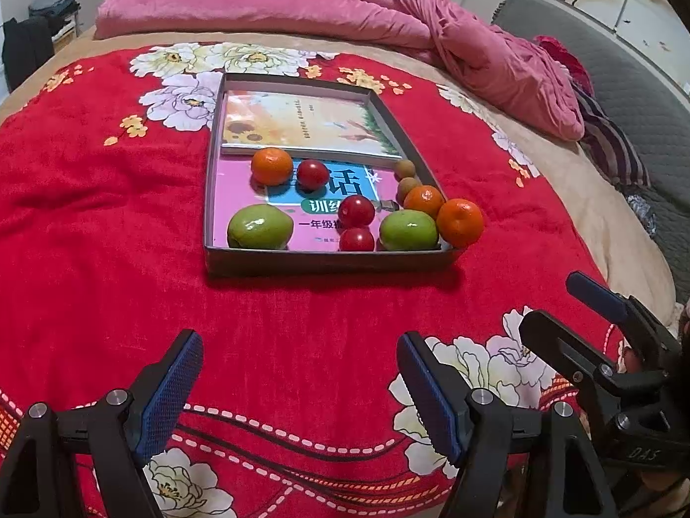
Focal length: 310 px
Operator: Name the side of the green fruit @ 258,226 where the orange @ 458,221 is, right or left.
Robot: Right
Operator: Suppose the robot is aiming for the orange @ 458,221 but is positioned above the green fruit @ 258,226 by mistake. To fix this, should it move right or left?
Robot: Right
